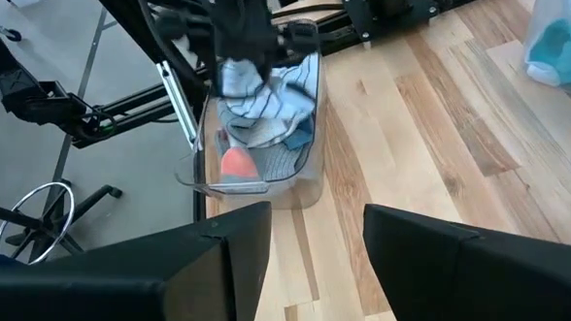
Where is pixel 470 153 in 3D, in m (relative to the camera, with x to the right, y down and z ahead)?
(0.228, -0.008, 0.384)

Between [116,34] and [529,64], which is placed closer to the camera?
[529,64]

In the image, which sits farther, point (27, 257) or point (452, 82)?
point (27, 257)

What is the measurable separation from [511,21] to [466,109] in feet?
0.56

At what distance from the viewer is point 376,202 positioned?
39.3cm

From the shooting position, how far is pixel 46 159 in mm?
2183

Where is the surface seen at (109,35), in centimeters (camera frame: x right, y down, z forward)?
(-157.3, -111.8, 280.8)

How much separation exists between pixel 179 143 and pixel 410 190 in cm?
165.9

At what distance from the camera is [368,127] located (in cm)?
45.0

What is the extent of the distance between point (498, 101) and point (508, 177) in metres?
0.11

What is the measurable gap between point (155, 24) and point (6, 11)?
466.8cm

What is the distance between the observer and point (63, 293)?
0.118ft

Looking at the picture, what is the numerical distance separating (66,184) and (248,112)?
6.003ft

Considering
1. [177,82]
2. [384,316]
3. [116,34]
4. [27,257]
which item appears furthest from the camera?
[116,34]

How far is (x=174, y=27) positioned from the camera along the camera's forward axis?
0.34 meters

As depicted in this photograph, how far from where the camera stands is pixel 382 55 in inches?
19.96

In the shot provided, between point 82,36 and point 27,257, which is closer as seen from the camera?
point 27,257

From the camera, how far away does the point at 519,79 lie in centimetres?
41.1

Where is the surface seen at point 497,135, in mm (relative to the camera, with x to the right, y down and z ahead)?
(262, -31, 384)

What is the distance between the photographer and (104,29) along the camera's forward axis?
9.527 ft

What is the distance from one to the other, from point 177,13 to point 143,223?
1503mm

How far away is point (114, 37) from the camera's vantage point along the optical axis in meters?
2.76

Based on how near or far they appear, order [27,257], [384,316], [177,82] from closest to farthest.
[384,316] → [177,82] → [27,257]
